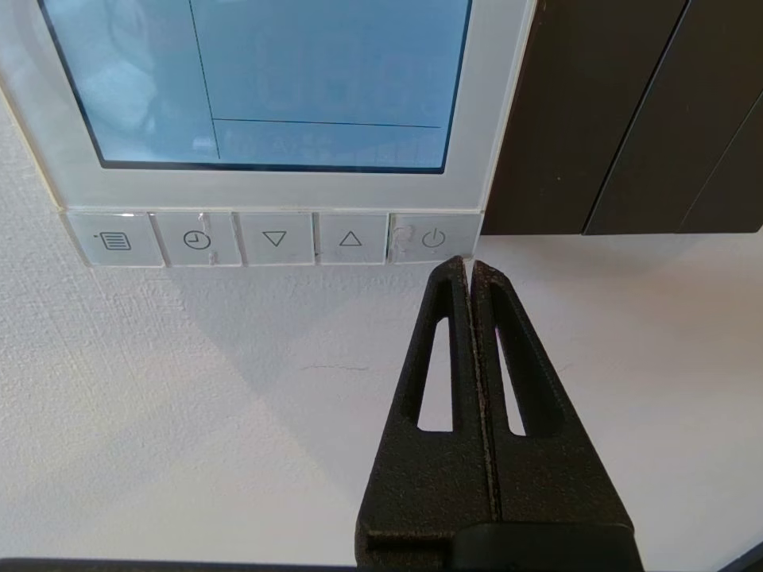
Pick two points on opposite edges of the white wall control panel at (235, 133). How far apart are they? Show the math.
Actual size ≈ 8.5 cm
Endpoints: (23, 133), (504, 133)
Size in pixels = 504 - 23 = 481 px
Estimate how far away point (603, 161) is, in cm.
11.7
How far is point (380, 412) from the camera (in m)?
0.200
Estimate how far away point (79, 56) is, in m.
0.080
